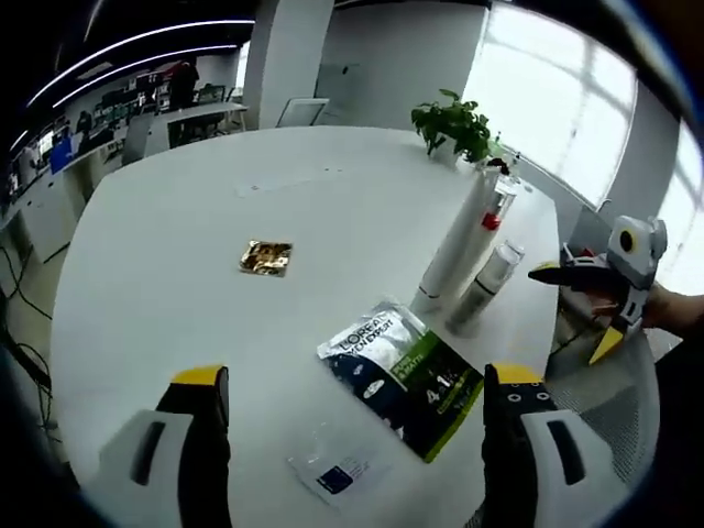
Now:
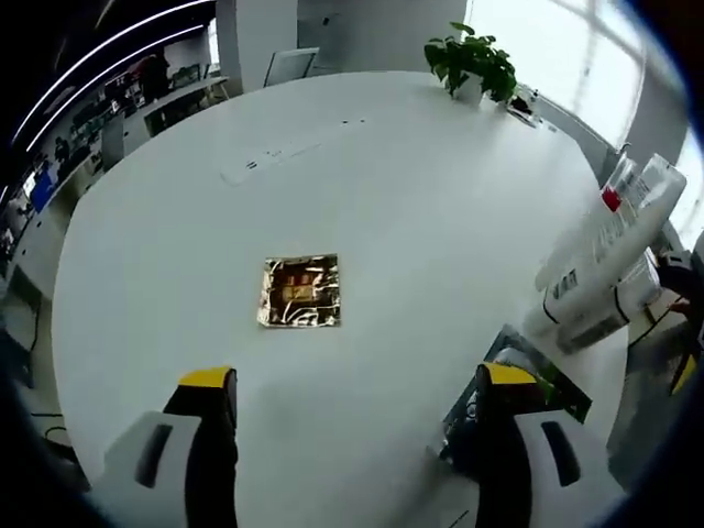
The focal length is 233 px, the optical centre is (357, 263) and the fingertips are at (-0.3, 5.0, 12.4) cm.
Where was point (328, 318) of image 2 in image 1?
[278, 272]
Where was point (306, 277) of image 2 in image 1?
[271, 251]
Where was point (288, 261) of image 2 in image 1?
[264, 242]
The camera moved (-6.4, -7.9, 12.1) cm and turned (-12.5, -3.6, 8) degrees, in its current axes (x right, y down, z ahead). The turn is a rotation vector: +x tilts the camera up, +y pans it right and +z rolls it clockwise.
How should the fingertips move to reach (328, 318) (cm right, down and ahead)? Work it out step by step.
Same point in image 1: (278, 272)
Lens distortion: small
With the camera's turn undone = (278, 272) rotated by (12.5, 3.6, -8) degrees = (292, 231)
Parallax in y = 231 - 318 = -87 px
Pixels from centre = 231 - 263 = -32 px
Depth = (focal length * move down - pixels from centre * move ahead) / parallax = (233 * (-7.9) - (-32) * 12.1) / (-87) = (-1840.7 - (-387.2)) / (-87) = -1453.5 / (-87) = 16.7 cm
Right of the camera ~ -2.1 cm
Down from the camera ~ 4.1 cm
Offset = (right, down, depth) - fingertips = (-2.1, 4.1, 16.7) - (-0.3, 5.0, 12.4) = (-1.8, -0.9, 4.3) cm
If I closed now, would that point be between the fingertips? no
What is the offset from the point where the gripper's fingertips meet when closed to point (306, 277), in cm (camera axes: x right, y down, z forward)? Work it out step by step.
Same point in image 1: (271, 251)
Lens distortion: small
With the camera's turn undone = (271, 251) rotated by (12.5, 3.6, -8) degrees = (281, 211)
Parallax in y = 211 - 277 = -66 px
Pixels from centre = 211 - 263 = -52 px
Depth = (focal length * move down - pixels from centre * move ahead) / parallax = (233 * (-7.9) - (-52) * 12.1) / (-66) = (-1840.7 - (-629.2)) / (-66) = -1211.5 / (-66) = 18.4 cm
Right of the camera = (x - centre x) * depth / focal length = (306 - 357) * 18.4 / 233 = -4.0 cm
Down from the camera = (y - centre y) * depth / focal length = (277 - 263) * 18.4 / 233 = 1.1 cm
Offset = (right, down, depth) - fingertips = (-4.0, 1.1, 18.4) - (-0.3, 5.0, 12.4) = (-3.7, -3.9, 6.0) cm
If I closed now, would that point be between the fingertips? no
